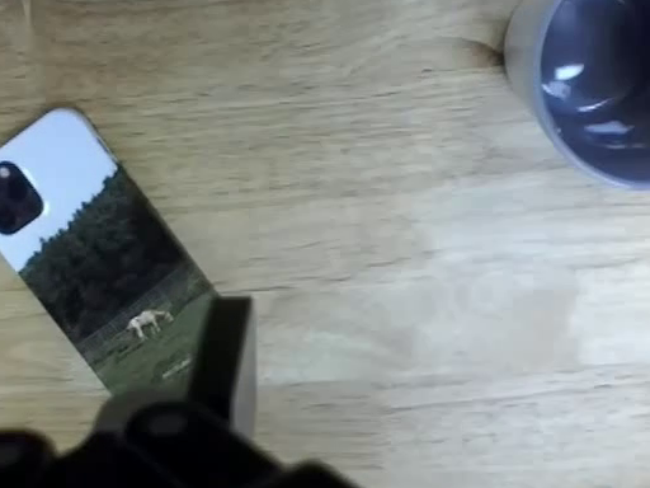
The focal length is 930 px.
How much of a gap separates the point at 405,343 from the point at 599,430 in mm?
111

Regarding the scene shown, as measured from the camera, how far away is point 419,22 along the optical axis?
0.433 m

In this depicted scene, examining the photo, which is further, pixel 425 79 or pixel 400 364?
pixel 400 364

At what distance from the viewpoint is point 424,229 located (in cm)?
45.8

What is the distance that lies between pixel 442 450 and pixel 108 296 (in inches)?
7.46

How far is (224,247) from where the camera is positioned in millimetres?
466

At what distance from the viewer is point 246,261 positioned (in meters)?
0.468

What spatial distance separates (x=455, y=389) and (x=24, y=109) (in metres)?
0.256

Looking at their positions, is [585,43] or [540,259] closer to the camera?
[585,43]

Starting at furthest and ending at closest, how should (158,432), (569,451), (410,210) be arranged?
(569,451) → (410,210) → (158,432)

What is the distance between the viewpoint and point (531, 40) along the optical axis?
1.080ft

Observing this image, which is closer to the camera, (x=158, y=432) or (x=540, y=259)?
(x=158, y=432)

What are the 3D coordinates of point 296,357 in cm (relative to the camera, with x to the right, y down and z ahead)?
(-1.5, 5.8, 48.0)

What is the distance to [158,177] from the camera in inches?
18.08

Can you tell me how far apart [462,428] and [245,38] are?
0.227 m

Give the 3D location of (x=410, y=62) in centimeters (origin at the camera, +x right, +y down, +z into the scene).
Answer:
(4.1, -8.6, 43.8)

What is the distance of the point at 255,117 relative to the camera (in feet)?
1.473

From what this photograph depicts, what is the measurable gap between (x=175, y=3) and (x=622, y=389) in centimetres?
29.3

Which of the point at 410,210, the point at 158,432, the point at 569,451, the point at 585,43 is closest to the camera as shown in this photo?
the point at 158,432

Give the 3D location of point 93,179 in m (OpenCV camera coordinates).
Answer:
(-0.112, -0.031, 0.453)

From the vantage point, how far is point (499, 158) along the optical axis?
0.447 meters

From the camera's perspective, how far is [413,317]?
1.543ft

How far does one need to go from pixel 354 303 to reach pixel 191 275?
0.083 m
